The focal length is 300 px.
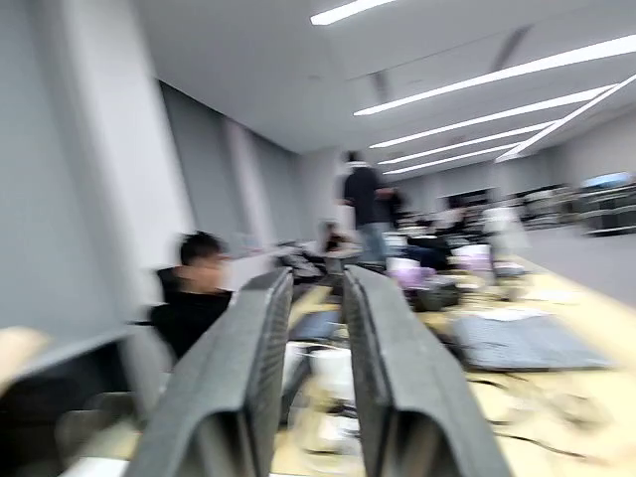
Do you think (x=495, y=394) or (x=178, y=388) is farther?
(x=495, y=394)

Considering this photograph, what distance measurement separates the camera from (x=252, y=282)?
0.277 ft

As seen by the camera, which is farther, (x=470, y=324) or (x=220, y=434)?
(x=470, y=324)

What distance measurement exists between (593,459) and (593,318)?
0.579 meters

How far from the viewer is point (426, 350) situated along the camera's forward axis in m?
0.063

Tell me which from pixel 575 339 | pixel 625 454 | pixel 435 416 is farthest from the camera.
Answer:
pixel 575 339

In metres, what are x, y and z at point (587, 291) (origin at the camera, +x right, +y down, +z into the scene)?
(0.904, 0.120, 1.006)

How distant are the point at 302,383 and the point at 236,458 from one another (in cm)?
66.9

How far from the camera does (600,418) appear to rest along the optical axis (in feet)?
1.489

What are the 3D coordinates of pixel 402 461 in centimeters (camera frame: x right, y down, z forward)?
(1.5, 3.7, 5.5)

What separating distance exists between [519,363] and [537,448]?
0.795ft

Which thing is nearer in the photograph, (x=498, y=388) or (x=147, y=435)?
(x=147, y=435)

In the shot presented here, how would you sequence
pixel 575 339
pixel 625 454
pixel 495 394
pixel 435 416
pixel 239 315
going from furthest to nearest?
pixel 575 339 → pixel 495 394 → pixel 625 454 → pixel 239 315 → pixel 435 416

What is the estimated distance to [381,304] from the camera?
7.3 centimetres

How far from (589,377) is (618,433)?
18.2 centimetres

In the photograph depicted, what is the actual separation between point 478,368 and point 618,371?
0.242 metres

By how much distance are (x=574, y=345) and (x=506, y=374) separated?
0.196 meters

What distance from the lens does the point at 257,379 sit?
0.204 ft

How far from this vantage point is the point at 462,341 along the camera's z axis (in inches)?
30.11

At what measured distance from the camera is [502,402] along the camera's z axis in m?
0.537

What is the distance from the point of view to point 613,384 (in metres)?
0.526

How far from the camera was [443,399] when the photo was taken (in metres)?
0.053

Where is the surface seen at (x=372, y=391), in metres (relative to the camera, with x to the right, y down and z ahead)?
(0.011, 0.027, 0.061)
